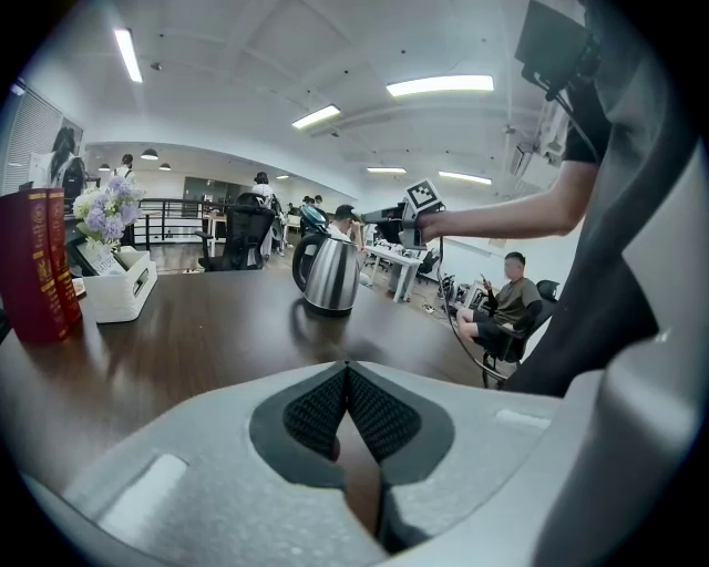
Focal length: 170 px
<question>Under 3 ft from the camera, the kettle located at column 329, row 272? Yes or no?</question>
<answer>yes</answer>
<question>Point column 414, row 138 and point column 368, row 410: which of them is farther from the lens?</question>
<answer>I think point column 414, row 138.</answer>
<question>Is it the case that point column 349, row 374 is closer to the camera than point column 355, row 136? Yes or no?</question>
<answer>yes</answer>
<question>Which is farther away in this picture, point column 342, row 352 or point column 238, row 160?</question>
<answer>I'd go with point column 238, row 160.</answer>
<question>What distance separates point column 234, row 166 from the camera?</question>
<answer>Depth: 10.7 ft.</answer>
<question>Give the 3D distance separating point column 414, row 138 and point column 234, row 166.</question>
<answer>I'd say 14.6 ft.</answer>
